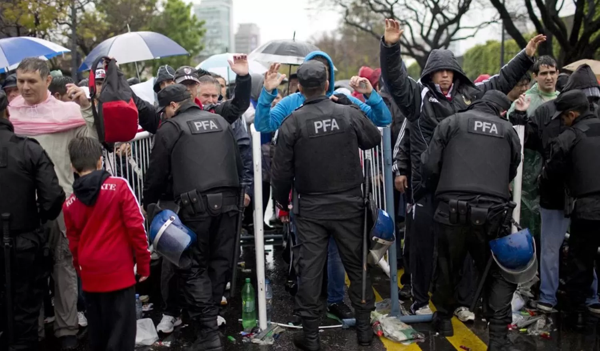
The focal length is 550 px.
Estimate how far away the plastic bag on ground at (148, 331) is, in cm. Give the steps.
Edges: (146, 317), (146, 345)
True span ≈ 23.6 cm
Apparent span = 345 − 317 = 28 px
Distance = focal length × true span ÷ apparent span = 550 × 23.6 ÷ 28 = 463.6 cm
